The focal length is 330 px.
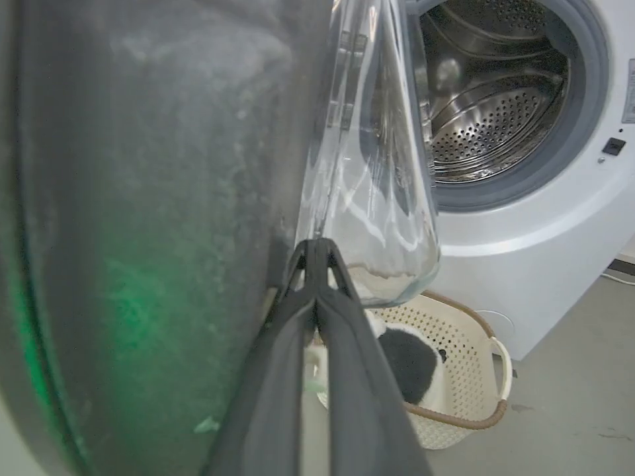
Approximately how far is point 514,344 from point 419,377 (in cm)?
27.0

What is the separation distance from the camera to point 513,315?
60.1 cm

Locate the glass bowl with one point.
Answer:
[373, 198]

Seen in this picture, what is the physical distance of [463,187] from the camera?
20.60 inches

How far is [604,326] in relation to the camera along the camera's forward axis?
82.9 cm

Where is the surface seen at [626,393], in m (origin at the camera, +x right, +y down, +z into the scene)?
(0.680, 0.344, 0.672)

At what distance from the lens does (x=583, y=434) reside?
1.929ft

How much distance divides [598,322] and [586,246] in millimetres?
532

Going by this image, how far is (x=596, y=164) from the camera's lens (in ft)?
1.439

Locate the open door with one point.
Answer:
(135, 232)

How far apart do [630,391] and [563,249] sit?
18.78 inches

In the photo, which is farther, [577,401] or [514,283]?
[577,401]

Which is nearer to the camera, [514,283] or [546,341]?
[514,283]

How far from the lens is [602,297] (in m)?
0.926

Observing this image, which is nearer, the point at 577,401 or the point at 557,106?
the point at 557,106

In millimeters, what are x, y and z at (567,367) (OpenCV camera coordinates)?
(565, 294, 710)

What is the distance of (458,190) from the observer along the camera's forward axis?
528mm

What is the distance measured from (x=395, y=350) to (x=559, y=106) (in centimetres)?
43.7

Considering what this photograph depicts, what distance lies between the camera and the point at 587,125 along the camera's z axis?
0.415 meters
